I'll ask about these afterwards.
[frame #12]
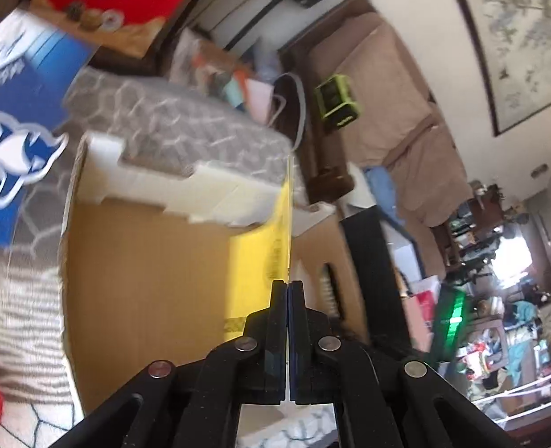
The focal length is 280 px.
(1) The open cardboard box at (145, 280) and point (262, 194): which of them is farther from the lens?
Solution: point (262, 194)
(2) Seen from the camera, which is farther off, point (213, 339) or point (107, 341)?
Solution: point (213, 339)
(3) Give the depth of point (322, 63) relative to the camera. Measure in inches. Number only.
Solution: 33.9
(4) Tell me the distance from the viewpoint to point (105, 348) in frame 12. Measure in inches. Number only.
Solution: 5.5
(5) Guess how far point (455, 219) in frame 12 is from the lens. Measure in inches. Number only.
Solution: 86.5
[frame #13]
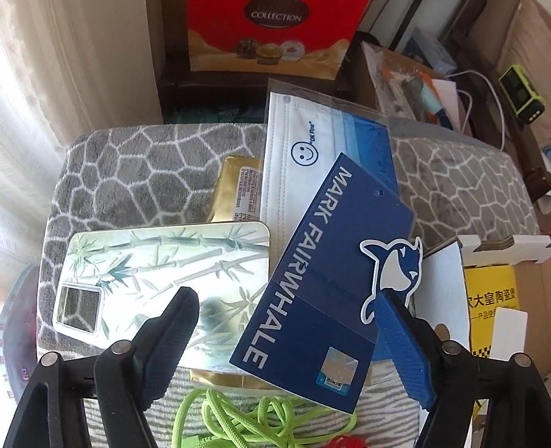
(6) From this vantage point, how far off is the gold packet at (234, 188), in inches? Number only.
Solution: 6.3
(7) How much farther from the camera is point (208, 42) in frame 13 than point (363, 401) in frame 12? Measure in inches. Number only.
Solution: 15.1
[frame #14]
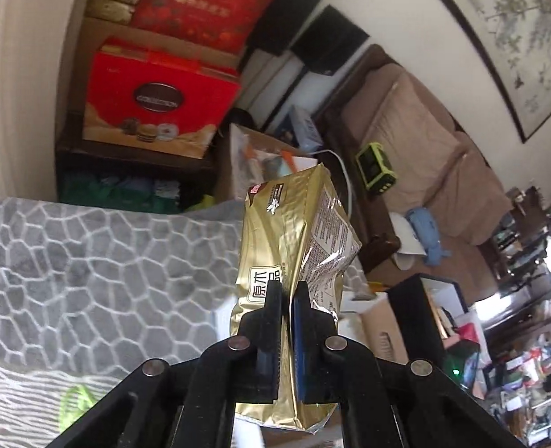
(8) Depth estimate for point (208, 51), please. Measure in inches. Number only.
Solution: 20.6
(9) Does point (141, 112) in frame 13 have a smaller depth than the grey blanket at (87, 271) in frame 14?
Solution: No
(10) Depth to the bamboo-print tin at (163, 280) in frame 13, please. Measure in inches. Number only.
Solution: 5.3
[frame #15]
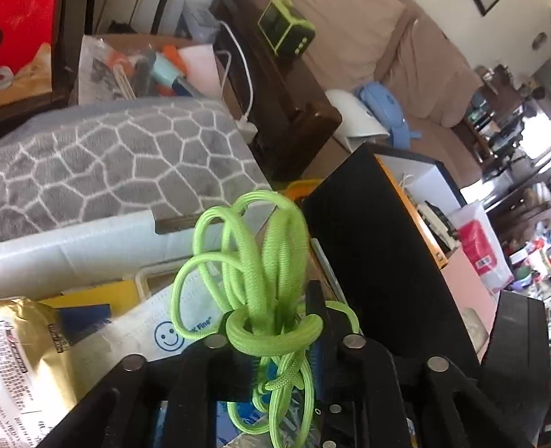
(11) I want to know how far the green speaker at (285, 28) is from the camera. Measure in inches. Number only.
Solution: 16.6
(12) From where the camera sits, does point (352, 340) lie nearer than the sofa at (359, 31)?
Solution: Yes
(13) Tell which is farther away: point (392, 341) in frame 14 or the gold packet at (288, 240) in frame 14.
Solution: point (392, 341) in frame 14
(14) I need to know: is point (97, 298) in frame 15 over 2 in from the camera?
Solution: Yes
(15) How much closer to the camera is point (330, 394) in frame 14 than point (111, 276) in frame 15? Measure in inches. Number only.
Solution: 2.9
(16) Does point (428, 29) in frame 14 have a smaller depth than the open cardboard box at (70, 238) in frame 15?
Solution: No
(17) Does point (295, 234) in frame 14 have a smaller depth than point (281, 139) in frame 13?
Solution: Yes
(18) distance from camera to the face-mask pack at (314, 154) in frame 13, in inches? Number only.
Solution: 6.7
